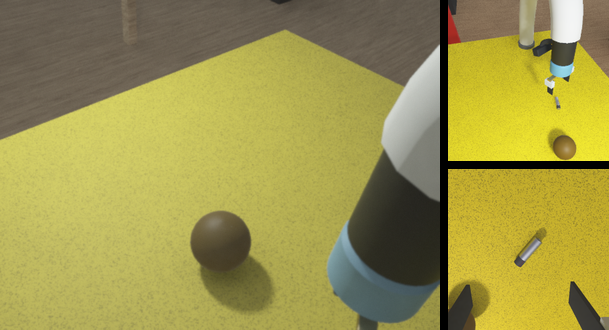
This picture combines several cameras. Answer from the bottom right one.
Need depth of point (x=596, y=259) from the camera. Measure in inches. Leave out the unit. 9.0
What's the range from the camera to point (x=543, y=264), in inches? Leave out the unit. 8.9
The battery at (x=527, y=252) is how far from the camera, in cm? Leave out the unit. 20.1
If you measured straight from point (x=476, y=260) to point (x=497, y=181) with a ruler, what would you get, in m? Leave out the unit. 0.120
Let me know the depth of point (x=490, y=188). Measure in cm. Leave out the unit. 18.0
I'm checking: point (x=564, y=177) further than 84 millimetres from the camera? Yes.
